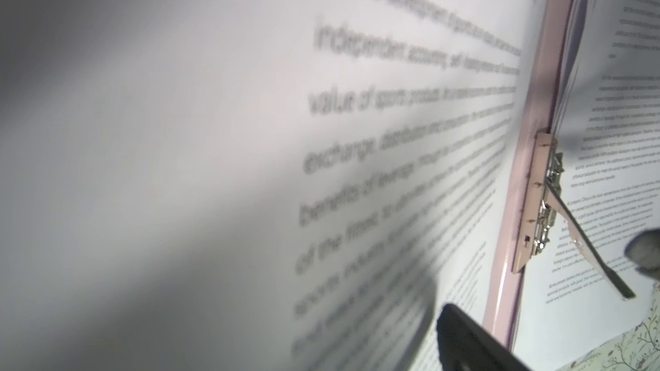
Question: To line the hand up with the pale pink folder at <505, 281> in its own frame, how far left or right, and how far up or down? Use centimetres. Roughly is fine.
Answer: To center the pale pink folder at <505, 281> on the tool axis, the gripper moves 15cm right and 8cm down.

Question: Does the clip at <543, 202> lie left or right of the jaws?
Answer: With respect to the fingers, the clip at <543, 202> is located on the right.

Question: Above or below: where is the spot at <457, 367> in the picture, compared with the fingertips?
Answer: The spot at <457, 367> appears below the fingertips in the picture.

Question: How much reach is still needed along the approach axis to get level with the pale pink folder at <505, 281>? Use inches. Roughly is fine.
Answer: Ignoring sideways offset, the pale pink folder at <505, 281> is ahead of the fingertips along the gripper's axis by 3in.

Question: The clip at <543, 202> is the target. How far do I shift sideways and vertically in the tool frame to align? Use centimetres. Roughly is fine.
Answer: The alignment correction needed for the clip at <543, 202> in the tool frame is 18cm right and 3cm down.

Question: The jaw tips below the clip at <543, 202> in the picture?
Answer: Yes.

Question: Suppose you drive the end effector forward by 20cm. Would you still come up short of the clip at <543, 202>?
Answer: no

